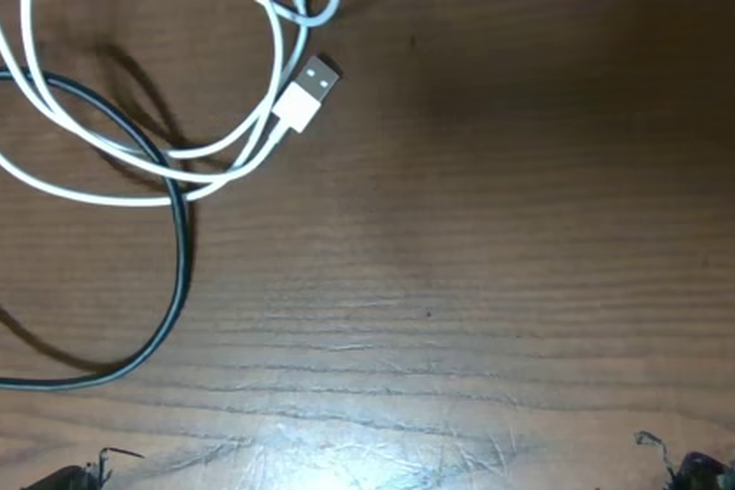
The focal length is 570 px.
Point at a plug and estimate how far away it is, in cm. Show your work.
Location: (296, 107)
Opposite edges: (284, 123), (328, 64)
Size in pixels = √((328 − 284)² + (123 − 64)²) = 74 px
True size ≈ 2.7 cm
Distance = focal length × true size ÷ size in pixels = 570 × 2.7 ÷ 74 = 20.8 cm
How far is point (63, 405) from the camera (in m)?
0.238
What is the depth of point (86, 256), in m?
0.230
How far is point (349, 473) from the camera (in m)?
0.226
